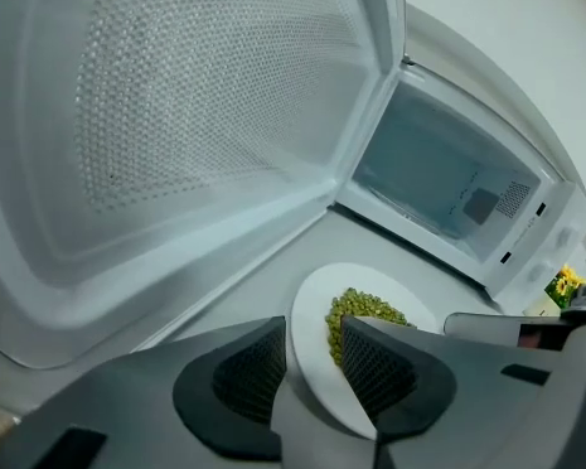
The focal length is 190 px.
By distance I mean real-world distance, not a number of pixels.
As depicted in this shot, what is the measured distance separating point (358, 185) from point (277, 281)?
0.810 feet

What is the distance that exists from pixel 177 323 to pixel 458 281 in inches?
15.78

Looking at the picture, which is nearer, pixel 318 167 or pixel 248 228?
pixel 248 228

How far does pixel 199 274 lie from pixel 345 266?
10.3cm

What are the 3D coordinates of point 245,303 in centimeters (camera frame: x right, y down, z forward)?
(-3.3, 4.8, 12.8)

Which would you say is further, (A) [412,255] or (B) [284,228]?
(A) [412,255]

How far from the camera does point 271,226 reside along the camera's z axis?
133mm

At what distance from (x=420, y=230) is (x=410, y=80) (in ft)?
0.749

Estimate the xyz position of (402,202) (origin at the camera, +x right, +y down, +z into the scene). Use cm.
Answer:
(23.7, -6.9, 36.8)

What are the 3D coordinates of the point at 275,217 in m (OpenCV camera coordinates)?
(-0.012, -0.012, 0.131)

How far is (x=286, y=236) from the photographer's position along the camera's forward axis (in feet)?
0.565

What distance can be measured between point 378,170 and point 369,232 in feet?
0.833

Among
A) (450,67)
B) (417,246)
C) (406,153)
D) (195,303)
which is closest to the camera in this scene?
(195,303)

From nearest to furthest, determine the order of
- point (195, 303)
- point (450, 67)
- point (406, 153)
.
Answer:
point (195, 303) → point (450, 67) → point (406, 153)

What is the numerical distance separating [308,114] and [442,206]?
49.5 cm

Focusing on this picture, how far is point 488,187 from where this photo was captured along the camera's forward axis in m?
0.282

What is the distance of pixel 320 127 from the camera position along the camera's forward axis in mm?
142

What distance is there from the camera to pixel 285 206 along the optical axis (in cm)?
14.5

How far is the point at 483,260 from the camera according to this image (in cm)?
23.8

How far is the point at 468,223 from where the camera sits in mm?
319

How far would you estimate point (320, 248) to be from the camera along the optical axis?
20.9 centimetres

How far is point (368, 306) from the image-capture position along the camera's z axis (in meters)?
0.135
